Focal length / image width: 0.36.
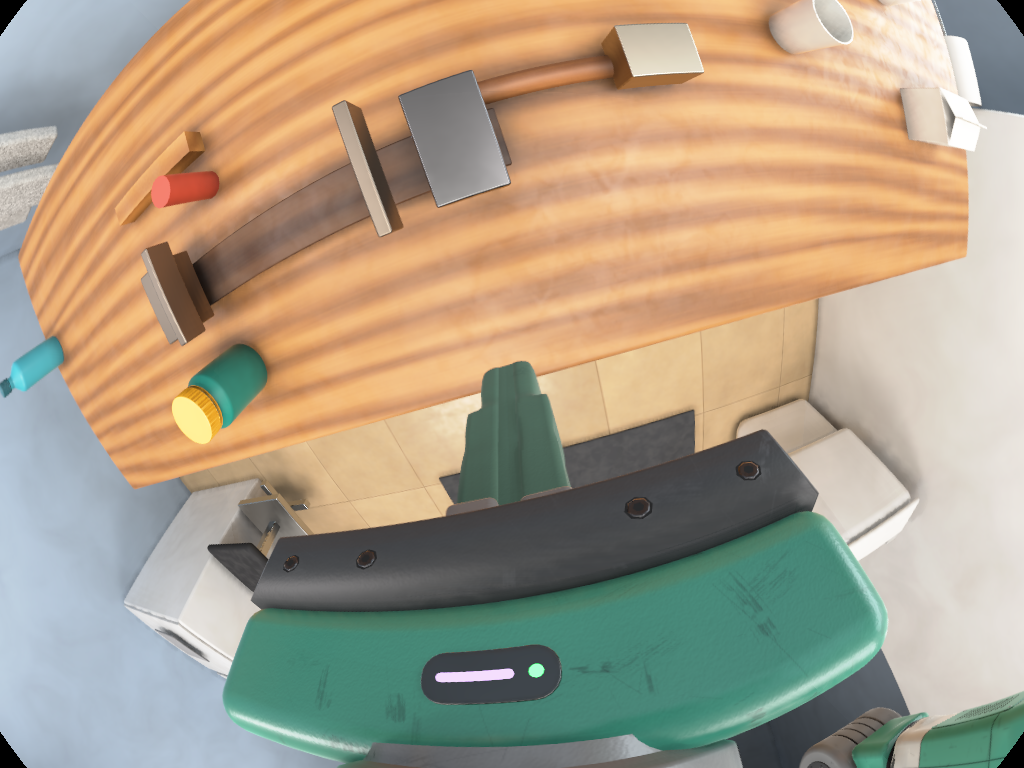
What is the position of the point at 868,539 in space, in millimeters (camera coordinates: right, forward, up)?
(1192, 759, -520)

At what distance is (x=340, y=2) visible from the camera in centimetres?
21.4

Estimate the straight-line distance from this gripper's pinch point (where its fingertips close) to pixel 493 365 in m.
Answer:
0.282

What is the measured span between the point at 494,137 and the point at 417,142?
5.8 centimetres

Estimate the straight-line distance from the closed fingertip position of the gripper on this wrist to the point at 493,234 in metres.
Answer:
0.258

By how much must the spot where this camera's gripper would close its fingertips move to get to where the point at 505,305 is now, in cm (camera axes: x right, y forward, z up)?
(-0.7, 24.5, 8.5)

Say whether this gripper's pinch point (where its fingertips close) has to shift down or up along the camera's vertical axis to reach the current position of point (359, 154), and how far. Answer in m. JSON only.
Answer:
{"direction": "up", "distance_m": 0.160}

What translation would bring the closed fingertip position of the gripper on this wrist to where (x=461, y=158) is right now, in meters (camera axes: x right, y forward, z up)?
(-0.038, 0.089, 0.169)

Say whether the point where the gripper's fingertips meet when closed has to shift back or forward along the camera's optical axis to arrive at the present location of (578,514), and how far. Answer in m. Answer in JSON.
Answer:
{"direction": "back", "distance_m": 0.094}

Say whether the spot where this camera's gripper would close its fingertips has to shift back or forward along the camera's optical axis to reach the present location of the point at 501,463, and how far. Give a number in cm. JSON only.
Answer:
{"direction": "back", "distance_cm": 5.6}

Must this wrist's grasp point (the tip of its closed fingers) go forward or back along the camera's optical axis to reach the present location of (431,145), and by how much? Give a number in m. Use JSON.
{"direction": "forward", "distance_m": 0.082}

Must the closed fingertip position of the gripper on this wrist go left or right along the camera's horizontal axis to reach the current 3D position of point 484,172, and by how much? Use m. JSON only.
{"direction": "left", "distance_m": 0.021}

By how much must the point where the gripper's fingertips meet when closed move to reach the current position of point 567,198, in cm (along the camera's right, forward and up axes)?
(5.6, 19.0, 18.8)

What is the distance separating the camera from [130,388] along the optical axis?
43.0 centimetres

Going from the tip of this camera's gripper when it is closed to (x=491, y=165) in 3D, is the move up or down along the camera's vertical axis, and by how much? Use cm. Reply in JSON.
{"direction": "up", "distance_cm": 16.3}

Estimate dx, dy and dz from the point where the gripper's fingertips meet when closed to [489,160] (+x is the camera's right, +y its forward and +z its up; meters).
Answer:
(-0.017, 0.090, 0.167)

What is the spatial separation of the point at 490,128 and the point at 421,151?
5.4 cm

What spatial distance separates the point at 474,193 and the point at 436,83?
0.096 meters

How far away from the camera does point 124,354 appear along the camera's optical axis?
0.397 metres

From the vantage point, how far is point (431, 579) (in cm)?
5.5
